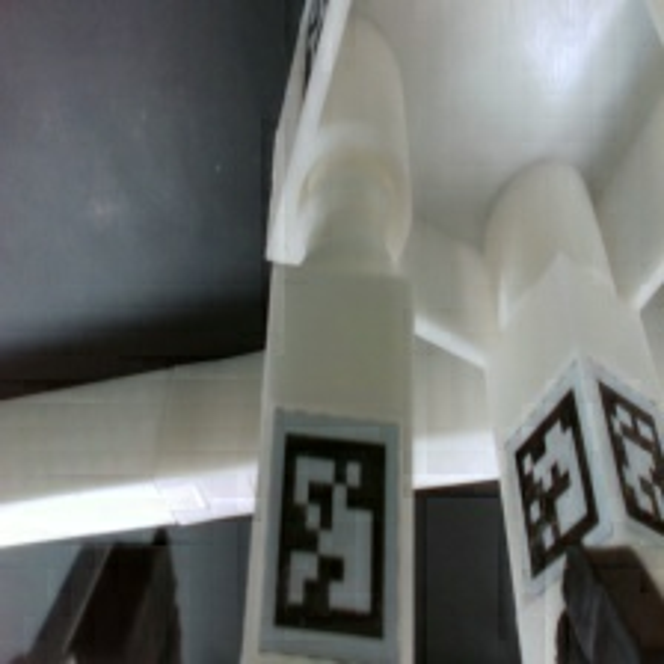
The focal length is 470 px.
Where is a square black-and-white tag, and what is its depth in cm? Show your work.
Location: (330, 564)
Edge pixels: (266, 534), (397, 541)
Apparent size = sqrt((397 - 266)^2 + (541 - 534)^2) = 131 px
Actual size: about 2.4 cm
Depth = focal length * actual size / apparent size = 470 * 2.4 / 131 = 8.6 cm
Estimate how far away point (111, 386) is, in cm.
19.7
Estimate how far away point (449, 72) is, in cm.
13.0
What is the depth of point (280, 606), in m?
0.085
